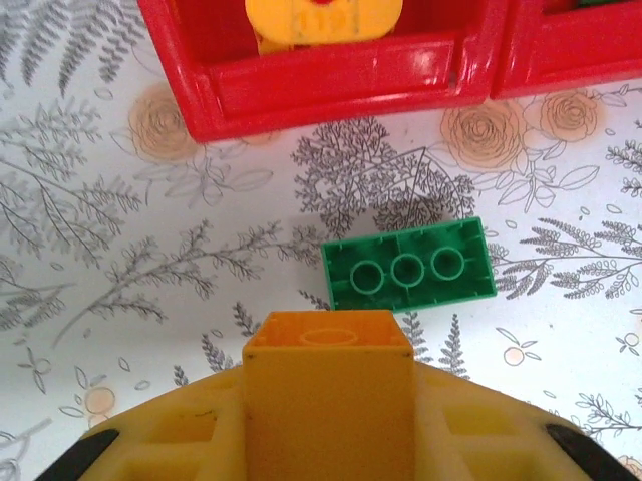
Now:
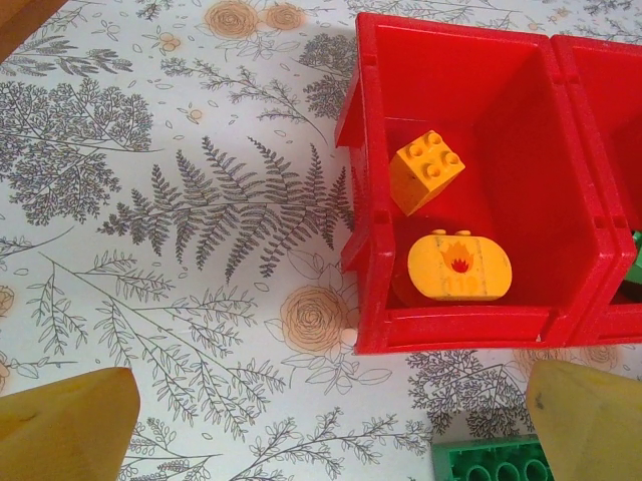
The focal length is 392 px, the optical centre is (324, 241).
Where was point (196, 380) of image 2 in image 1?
[38, 209]
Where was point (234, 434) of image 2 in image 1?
[87, 261]
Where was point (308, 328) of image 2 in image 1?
[163, 134]
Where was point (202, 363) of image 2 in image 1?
[42, 189]
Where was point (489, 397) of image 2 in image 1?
[405, 189]
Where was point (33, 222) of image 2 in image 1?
out of view
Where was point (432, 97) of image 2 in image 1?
out of view
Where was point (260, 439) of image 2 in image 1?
[117, 264]
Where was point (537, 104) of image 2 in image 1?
out of view
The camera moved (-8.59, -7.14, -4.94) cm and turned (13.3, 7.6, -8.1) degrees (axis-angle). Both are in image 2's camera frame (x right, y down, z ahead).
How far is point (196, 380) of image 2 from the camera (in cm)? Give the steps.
Same point in image 1: (38, 209)
Lens distortion: small
With the camera's turn undone = (38, 209) rotated by (-13.3, -7.6, 8.1) degrees = (-47, 253)
Shift in x = -47 - 196 = -243 px
Pixels from centre = -47 - 324 = -371 px
Depth = (focal length * move right - pixels from centre * move ahead) / shift = (392 * (-8.59) - (-371) * (-4.94)) / (-243) = (-3367.28 - 1832.74) / (-243) = -5200.02 / (-243) = 21.4 cm
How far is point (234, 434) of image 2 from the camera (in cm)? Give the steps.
Same point in image 1: (87, 261)
Lens distortion: small
With the camera's turn undone = (87, 261) rotated by (-13.3, -7.6, 8.1) degrees = (-7, 319)
Shift in x = -7 - 234 = -241 px
Pixels from centre = -7 - 324 = -331 px
Depth = (focal length * move right - pixels from centre * move ahead) / shift = (392 * (-8.59) - (-331) * (-4.94)) / (-241) = (-3367.28 - 1635.14) / (-241) = -5002.42 / (-241) = 20.8 cm
